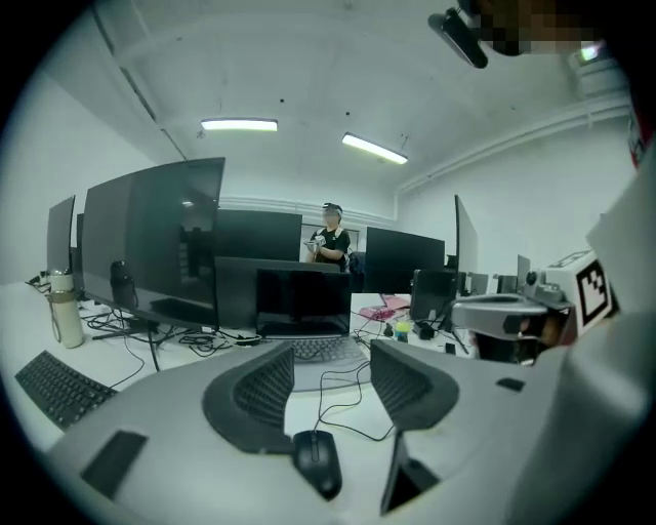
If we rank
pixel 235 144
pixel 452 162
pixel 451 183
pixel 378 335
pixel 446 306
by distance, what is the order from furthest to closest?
pixel 235 144
pixel 451 183
pixel 452 162
pixel 446 306
pixel 378 335

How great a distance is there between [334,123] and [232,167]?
7.668ft

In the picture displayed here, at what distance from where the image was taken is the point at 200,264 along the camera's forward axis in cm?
25.2

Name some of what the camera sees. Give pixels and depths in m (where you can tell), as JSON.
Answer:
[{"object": "laptop", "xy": [306, 309], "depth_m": 0.483}, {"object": "person", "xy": [329, 240], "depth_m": 1.708}, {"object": "black wired computer mouse", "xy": [317, 461]}]

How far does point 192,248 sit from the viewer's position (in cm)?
24.5

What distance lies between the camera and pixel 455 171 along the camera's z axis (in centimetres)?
215.0

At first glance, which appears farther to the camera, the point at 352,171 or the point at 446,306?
the point at 352,171

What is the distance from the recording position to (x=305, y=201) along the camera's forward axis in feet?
10.270

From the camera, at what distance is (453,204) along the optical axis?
88.09 inches

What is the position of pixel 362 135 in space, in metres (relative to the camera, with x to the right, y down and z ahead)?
(0.597, -2.381, 2.372)

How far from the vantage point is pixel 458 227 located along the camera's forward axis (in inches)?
12.86

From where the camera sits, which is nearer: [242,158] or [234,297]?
[234,297]

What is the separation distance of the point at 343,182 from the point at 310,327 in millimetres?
3526

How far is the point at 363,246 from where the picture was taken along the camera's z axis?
141.98 inches

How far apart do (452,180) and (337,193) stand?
2363mm

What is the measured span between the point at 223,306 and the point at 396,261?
2.809ft

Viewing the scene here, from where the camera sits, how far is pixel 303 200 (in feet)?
10.305

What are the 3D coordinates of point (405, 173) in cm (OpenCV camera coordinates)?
(179.4, -213.8, 317.7)
